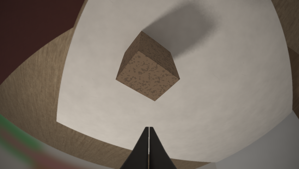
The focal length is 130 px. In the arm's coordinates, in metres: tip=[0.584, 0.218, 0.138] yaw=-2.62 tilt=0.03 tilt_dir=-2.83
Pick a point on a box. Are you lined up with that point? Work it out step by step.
Box: at (148, 67)
Spot straight below the gripper: (148, 76)
Offset right in the image ≈ 0.000 m
Offset up in the image ≈ 0.015 m
Image right, in the arm's axes = (cos(yaw), sin(yaw)) = (cos(-2.62), sin(-2.62)) = (-0.867, -0.498)
Image up, in the arm's axes = (-sin(yaw), cos(yaw)) = (0.498, -0.867)
Move = offset right × image right + offset up × image up = 0.000 × (-0.867, -0.498) + 0.015 × (0.498, -0.867) = (0.007, -0.013) m
Target = tip + move = (0.584, 0.218) + (0.007, -0.013) = (0.591, 0.205) m
Distance to move = √(0.007² + (-0.013)²) = 0.015 m
Lined up (within 0.02 m)? 0.015 < 0.02, so yes
